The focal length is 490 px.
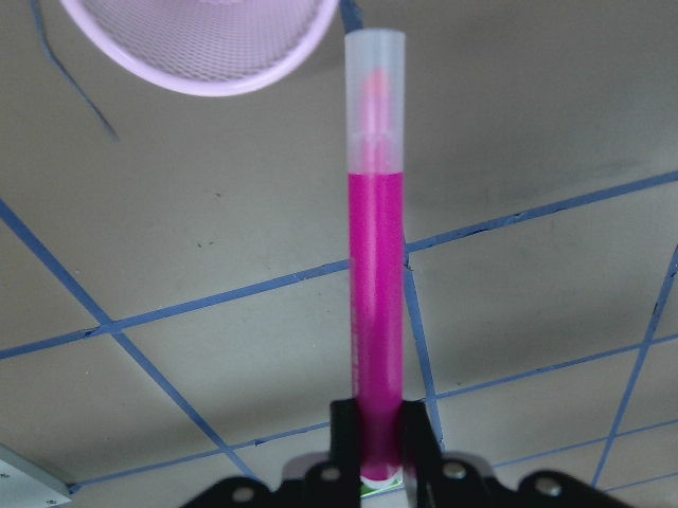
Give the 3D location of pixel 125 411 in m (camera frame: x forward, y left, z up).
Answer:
(0.479, 0.210, -0.153)

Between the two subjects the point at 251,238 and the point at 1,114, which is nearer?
the point at 1,114

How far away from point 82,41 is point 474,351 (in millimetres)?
417

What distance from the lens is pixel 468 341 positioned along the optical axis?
48.2 cm

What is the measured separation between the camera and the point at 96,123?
0.915 feet

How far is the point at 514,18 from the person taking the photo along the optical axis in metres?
0.272

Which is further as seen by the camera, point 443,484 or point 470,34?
point 470,34

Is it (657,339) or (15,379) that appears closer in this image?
(15,379)

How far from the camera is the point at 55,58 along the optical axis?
0.828 feet

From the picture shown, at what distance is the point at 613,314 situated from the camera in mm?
486

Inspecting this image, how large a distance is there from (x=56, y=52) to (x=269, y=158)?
12.4 cm

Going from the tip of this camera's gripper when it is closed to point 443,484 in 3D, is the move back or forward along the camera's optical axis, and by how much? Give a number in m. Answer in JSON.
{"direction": "back", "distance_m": 0.052}

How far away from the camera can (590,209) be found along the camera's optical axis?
1.252ft

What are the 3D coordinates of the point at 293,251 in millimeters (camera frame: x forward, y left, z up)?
(367, 35, 2)

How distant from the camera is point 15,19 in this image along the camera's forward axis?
9.33 inches

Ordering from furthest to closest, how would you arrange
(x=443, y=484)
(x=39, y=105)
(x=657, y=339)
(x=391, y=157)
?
(x=657, y=339) > (x=39, y=105) > (x=391, y=157) > (x=443, y=484)

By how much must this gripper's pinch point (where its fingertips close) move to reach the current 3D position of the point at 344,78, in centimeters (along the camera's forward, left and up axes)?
(12.2, 1.0, 15.8)

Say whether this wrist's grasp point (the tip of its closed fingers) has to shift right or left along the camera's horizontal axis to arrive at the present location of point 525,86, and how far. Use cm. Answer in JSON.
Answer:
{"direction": "right", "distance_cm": 10.1}

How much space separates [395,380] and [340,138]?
196mm

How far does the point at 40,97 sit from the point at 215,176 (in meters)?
0.102

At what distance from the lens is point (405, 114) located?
0.303 metres

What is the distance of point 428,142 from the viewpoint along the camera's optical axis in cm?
31.9

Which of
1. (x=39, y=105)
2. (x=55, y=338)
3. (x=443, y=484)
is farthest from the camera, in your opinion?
(x=55, y=338)

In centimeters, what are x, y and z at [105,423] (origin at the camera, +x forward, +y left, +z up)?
(49.0, 23.5, -16.9)

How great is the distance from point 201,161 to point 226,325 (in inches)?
6.31

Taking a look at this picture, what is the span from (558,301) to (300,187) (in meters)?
0.277

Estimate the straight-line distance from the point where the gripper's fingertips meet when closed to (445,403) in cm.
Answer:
43.0
